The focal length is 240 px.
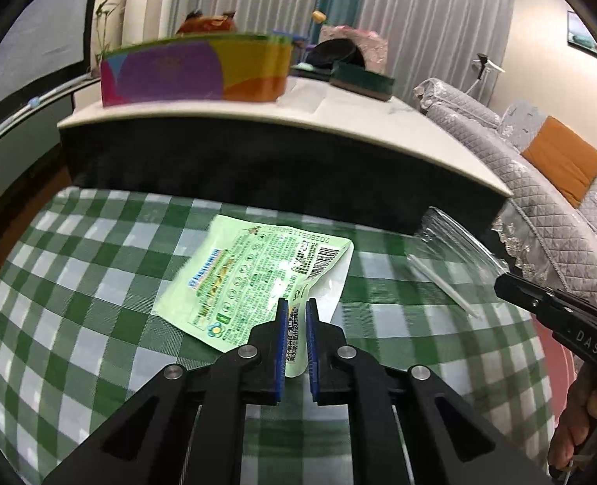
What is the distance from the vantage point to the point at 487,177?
214 mm

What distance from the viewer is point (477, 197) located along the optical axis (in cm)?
21.4

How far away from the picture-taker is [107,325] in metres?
0.128

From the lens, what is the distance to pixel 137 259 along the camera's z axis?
0.175 m

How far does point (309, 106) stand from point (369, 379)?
0.242 meters

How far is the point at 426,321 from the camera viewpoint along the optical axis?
182 millimetres

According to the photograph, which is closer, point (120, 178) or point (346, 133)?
point (346, 133)

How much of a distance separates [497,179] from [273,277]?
311mm

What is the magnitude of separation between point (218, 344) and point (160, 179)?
0.606 feet

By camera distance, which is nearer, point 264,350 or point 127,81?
point 264,350

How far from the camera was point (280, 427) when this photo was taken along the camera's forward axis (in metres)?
0.112

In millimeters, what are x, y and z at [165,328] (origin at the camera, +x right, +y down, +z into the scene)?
(-93, 60, 142)

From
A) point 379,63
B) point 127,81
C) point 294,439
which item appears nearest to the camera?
point 294,439

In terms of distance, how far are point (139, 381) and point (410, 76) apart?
7.427ft

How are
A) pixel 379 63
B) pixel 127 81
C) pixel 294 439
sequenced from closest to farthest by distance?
pixel 294 439
pixel 127 81
pixel 379 63

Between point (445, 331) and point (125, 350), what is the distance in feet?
0.847

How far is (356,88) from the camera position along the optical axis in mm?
396

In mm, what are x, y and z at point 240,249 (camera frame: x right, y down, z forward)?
(-39, 5, 159)

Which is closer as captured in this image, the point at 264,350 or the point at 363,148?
the point at 264,350

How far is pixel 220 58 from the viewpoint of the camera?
0.168 metres

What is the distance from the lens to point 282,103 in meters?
0.203

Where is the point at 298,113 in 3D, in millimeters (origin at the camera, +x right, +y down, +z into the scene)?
(0, -118, 197)

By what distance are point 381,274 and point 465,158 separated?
0.647 ft
